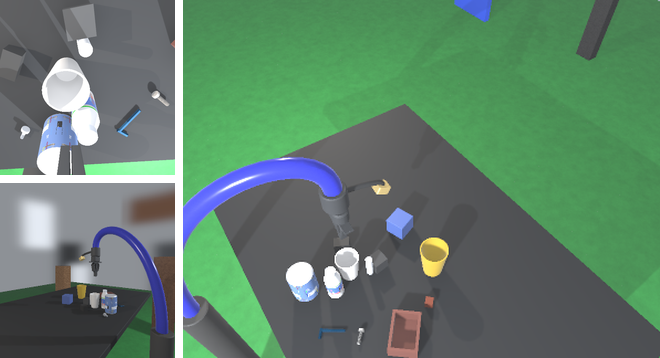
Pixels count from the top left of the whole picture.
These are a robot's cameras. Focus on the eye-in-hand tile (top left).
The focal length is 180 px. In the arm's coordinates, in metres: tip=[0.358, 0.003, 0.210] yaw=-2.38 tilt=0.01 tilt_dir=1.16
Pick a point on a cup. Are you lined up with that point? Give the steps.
Cup: at (66, 86)
Spot straight below the gripper: (69, 69)
Error right in the image ≈ -0.007 m
Error up in the image ≈ -0.026 m
Image right, in the arm's axes = (cos(yaw), sin(yaw)) = (cos(-2.38), sin(-2.38)) = (-0.724, -0.690)
Image up, in the arm's axes = (-sin(yaw), cos(yaw)) = (0.690, -0.724)
Move = error right × image right + error up × image up = -0.007 × (-0.724, -0.690) + (-0.026) × (0.690, -0.724) = (-0.013, 0.024) m
Target = tip + move = (0.358, 0.003) + (-0.013, 0.024) = (0.345, 0.027) m
Distance to move = √((-0.013)² + 0.024²) = 0.027 m
Lined up (within 0.02 m)? 0.027 ≥ 0.02, so no
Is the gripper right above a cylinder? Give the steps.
Cylinder: at (84, 47)
Spot straight below the gripper: (69, 69)
Error right in the image ≈ 0.023 m
Error up in the image ≈ 0.057 m
Image right, in the arm's axes = (cos(yaw), sin(yaw)) = (cos(-2.38), sin(-2.38)) = (-0.724, -0.690)
Image up, in the arm's axes = (-sin(yaw), cos(yaw)) = (0.690, -0.724)
Move = error right × image right + error up × image up = 0.023 × (-0.724, -0.690) + 0.057 × (0.690, -0.724) = (0.023, -0.057) m
Target = tip + move = (0.358, 0.003) + (0.023, -0.057) = (0.381, -0.054) m
Distance to move = √(0.023² + (-0.057)²) = 0.061 m
Lined up (within 0.02 m)? 0.061 ≥ 0.02, so no
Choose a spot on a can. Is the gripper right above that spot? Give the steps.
Can: at (53, 141)
Spot straight below the gripper: (69, 69)
Error right in the image ≈ -0.032 m
Error up in the image ≈ -0.099 m
Image right, in the arm's axes = (cos(yaw), sin(yaw)) = (cos(-2.38), sin(-2.38)) = (-0.724, -0.690)
Image up, in the arm's axes = (-sin(yaw), cos(yaw)) = (0.690, -0.724)
Move = error right × image right + error up × image up = -0.032 × (-0.724, -0.690) + (-0.099) × (0.690, -0.724) = (-0.045, 0.094) m
Target = tip + move = (0.358, 0.003) + (-0.045, 0.094) = (0.313, 0.097) m
Distance to move = √((-0.045)² + 0.094²) = 0.104 m
Lined up (within 0.02 m)? 0.104 ≥ 0.02, so no
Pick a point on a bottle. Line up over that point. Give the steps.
Bottle: at (86, 121)
Spot straight below the gripper: (69, 69)
Error right in the image ≈ 0.024 m
Error up in the image ≈ -0.048 m
Image right, in the arm's axes = (cos(yaw), sin(yaw)) = (cos(-2.38), sin(-2.38)) = (-0.724, -0.690)
Image up, in the arm's axes = (-sin(yaw), cos(yaw)) = (0.690, -0.724)
Move = error right × image right + error up × image up = 0.024 × (-0.724, -0.690) + (-0.048) × (0.690, -0.724) = (-0.050, 0.018) m
Target = tip + move = (0.358, 0.003) + (-0.050, 0.018) = (0.308, 0.021) m
Distance to move = √((-0.050)² + 0.018²) = 0.053 m
Lined up before the move (within 0.02 m)? 0.053 ≥ 0.02, so no
